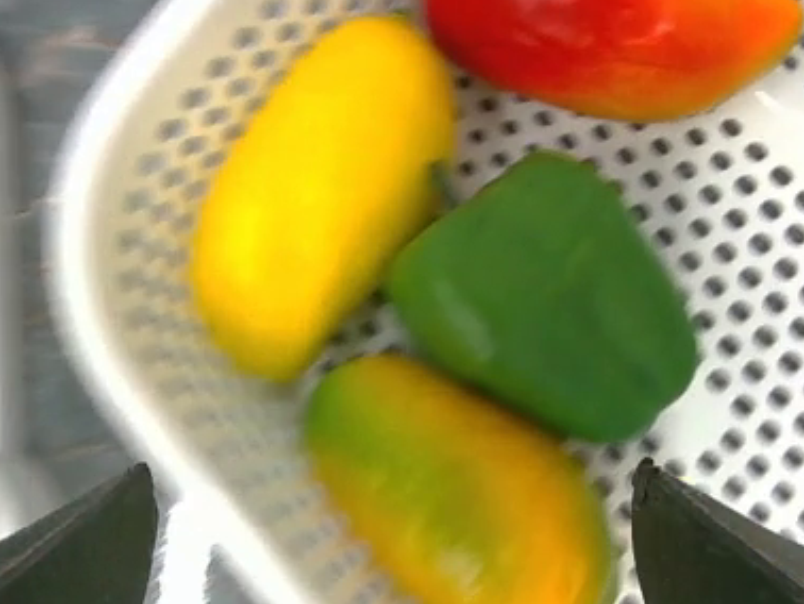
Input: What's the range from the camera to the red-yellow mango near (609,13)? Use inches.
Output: 10 inches
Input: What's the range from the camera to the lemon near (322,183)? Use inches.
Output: 10 inches
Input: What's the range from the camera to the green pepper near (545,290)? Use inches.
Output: 9 inches
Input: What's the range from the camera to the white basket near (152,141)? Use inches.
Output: 10 inches
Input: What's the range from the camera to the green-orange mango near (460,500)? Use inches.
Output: 9 inches
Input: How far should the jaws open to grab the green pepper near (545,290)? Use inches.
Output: 3 inches
